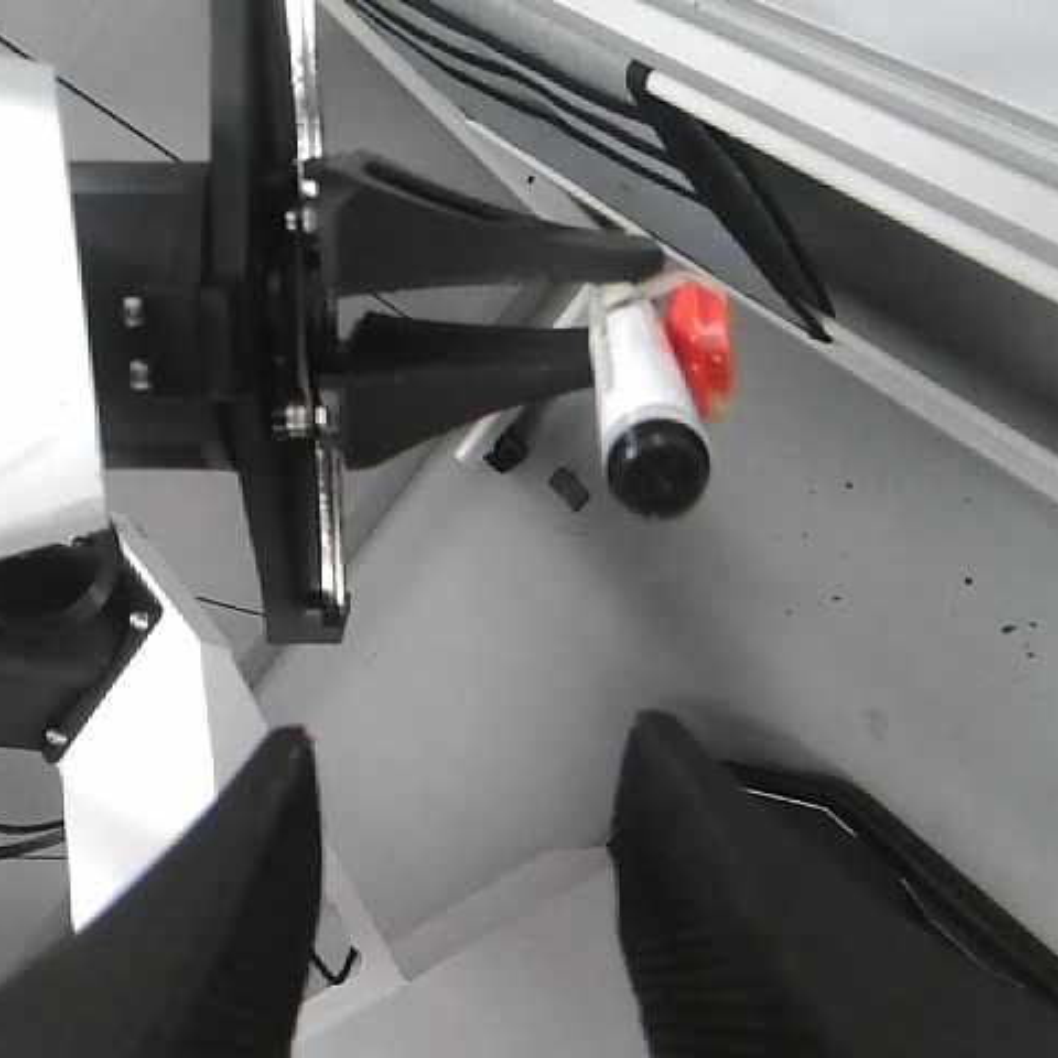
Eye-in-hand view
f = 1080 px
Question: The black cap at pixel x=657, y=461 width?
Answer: Approx. 1.4 centimetres

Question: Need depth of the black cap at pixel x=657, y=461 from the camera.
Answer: Approx. 15.2 centimetres

